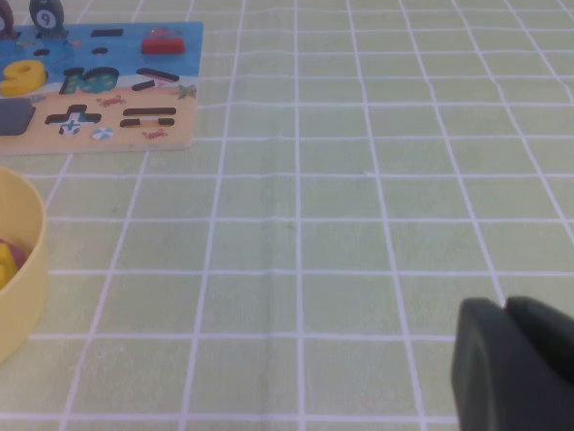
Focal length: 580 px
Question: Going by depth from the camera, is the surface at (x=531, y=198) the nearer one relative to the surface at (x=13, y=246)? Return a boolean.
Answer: False

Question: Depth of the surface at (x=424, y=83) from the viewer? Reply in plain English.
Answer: Along the camera's viewing axis, the surface at (x=424, y=83) is 44.1 centimetres out.

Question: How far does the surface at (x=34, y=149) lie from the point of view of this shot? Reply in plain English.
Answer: The surface at (x=34, y=149) lies at roughly 37.8 centimetres from the camera.

